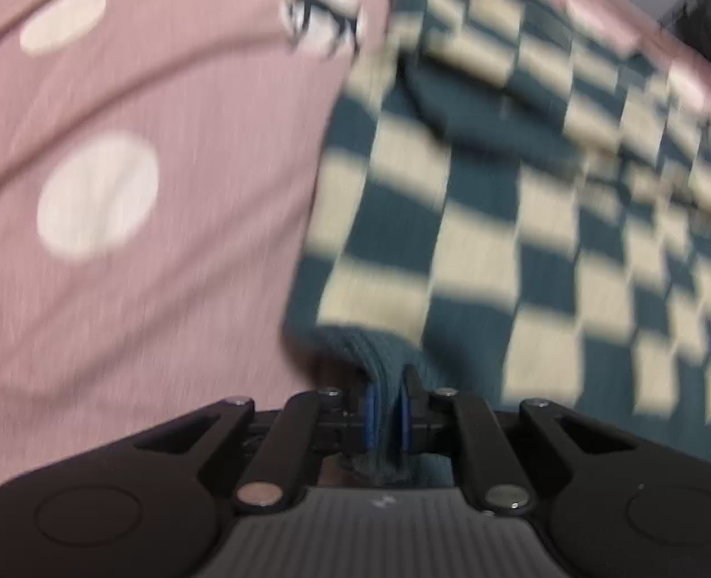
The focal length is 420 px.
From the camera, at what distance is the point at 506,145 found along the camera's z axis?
0.250m

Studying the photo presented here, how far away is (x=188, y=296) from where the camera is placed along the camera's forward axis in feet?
0.608

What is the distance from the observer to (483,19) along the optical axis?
286 millimetres

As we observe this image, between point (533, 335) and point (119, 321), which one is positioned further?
point (533, 335)

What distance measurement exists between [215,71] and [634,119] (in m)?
0.337

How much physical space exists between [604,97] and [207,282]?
33.8 cm

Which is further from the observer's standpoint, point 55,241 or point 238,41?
point 238,41

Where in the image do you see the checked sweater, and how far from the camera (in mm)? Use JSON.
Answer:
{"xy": [491, 223], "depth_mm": 241}

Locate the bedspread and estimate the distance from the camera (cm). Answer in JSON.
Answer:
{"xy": [140, 258], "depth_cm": 18.4}

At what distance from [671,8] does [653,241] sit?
1.604 metres

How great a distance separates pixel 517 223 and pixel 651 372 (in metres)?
0.142

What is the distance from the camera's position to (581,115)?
272 millimetres

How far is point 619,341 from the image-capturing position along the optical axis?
0.789 feet

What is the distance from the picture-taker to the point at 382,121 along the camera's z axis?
9.56 inches

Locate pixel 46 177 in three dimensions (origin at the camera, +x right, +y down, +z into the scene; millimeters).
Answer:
(-169, -58, 182)

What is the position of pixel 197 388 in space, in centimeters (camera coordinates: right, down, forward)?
(-6.9, 4.4, 17.5)

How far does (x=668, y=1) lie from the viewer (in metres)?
1.014

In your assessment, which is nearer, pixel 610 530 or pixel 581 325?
pixel 610 530

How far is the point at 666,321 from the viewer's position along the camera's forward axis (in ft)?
0.847
